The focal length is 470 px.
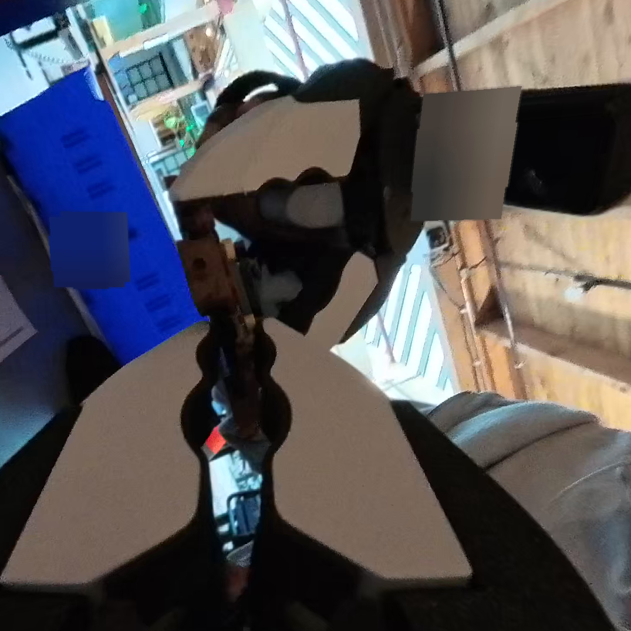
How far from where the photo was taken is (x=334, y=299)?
20.0cm

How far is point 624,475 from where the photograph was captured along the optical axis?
294 millimetres

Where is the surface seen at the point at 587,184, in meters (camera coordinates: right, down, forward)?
(0.097, -0.046, 0.201)

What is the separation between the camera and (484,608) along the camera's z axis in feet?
0.201

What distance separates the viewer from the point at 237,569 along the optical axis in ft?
0.922

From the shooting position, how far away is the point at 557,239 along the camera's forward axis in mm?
3991

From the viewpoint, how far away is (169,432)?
83mm

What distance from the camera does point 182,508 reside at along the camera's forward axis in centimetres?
6.8

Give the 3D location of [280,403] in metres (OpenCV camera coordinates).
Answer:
(-0.008, 0.019, 0.096)

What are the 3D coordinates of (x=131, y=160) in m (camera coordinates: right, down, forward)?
(-0.170, -0.136, 0.417)

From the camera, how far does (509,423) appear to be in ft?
1.149

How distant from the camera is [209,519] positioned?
0.070 metres
